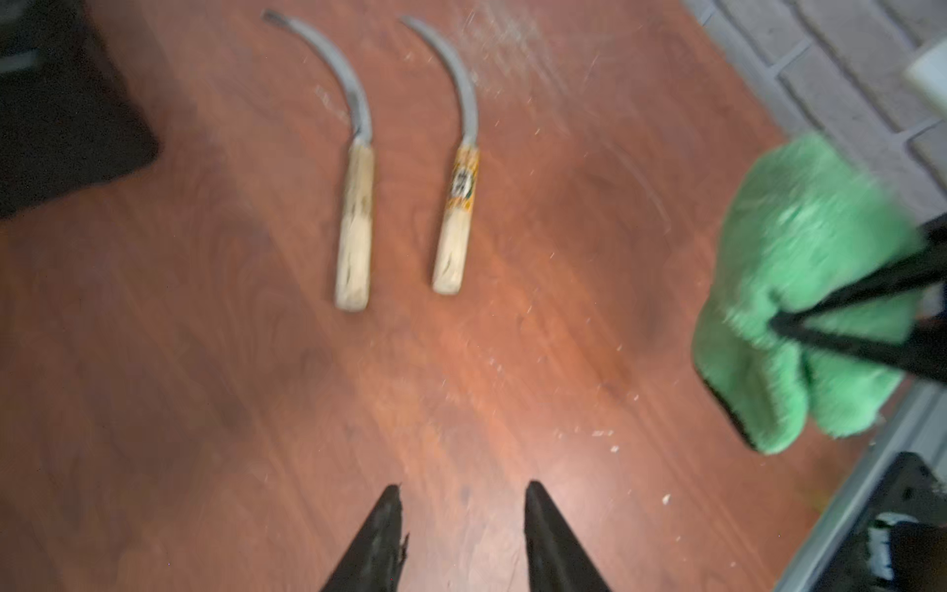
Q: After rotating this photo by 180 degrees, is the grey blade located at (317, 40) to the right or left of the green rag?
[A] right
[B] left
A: A
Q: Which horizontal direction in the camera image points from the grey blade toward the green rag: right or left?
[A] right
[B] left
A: A
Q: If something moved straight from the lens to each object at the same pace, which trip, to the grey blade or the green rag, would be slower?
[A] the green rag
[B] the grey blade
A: B
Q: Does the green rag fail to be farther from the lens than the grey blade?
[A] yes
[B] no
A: A
